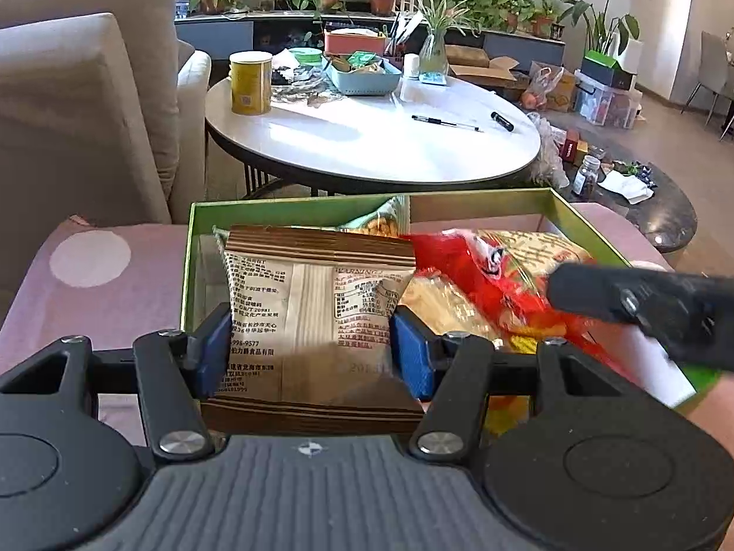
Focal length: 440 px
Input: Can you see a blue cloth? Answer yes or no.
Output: no
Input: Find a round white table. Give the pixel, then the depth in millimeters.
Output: (369, 141), 784 mm
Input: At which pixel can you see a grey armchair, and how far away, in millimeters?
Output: (3, 100), 320 mm
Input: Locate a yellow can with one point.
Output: (250, 82)
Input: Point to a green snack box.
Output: (286, 209)
